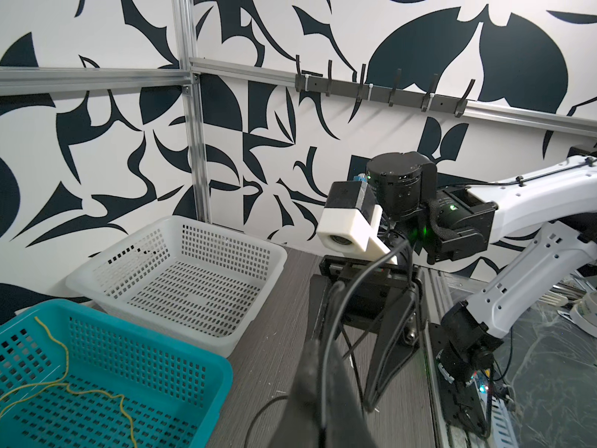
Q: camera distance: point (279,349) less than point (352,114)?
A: yep
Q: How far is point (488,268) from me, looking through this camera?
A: 711 millimetres
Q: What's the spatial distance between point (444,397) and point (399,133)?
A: 539 millimetres
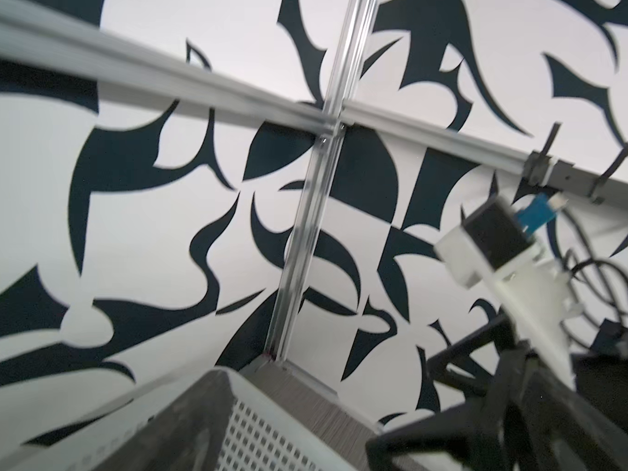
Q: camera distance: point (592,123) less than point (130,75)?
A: nope
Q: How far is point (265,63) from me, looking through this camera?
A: 373 millimetres
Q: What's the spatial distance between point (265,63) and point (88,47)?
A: 187 millimetres
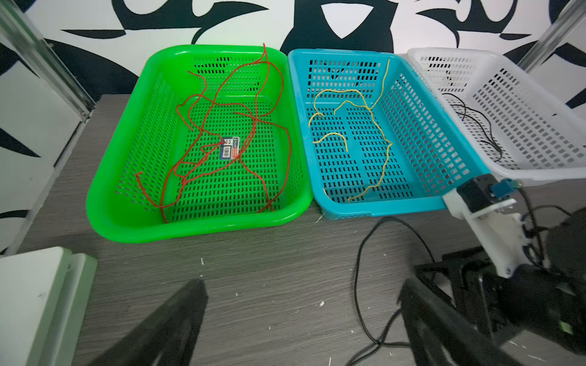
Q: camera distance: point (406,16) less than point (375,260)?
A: nope
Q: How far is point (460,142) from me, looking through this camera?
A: 331 millimetres
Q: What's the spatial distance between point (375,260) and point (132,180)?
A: 358 millimetres
